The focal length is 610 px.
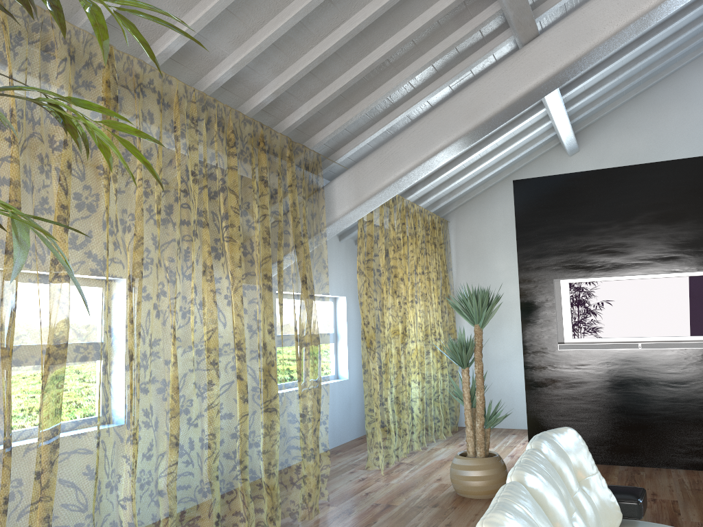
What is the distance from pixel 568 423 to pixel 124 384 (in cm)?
496

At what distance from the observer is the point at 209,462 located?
1032 cm

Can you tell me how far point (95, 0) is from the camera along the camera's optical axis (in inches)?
41.9

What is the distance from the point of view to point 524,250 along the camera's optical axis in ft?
18.8

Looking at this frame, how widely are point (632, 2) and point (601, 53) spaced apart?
36cm

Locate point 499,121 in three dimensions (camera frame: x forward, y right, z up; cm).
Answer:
(448, 109, 105)

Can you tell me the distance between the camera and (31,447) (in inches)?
258

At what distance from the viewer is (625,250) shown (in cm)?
535

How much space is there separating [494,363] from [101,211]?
520 centimetres

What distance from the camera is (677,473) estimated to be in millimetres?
4896

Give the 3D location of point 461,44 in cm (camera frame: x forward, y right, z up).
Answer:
(442, 80, 159)

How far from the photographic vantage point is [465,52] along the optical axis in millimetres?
4554

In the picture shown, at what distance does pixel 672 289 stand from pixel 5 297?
49.7ft

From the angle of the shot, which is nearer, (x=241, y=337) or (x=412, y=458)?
(x=412, y=458)

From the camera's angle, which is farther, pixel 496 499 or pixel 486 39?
pixel 486 39

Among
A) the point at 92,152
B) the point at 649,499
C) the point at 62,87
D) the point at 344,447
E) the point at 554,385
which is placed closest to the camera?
the point at 649,499

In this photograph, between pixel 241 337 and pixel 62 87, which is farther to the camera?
pixel 241 337

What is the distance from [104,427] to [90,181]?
11.7 ft

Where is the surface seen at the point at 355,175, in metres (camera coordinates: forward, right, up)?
(4.74, 0.03, 0.69)

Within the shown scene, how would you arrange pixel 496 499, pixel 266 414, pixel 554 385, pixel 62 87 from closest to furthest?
pixel 496 499, pixel 554 385, pixel 62 87, pixel 266 414

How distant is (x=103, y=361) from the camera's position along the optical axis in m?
6.25

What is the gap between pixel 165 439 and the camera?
640 centimetres

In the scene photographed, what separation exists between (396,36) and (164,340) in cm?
503
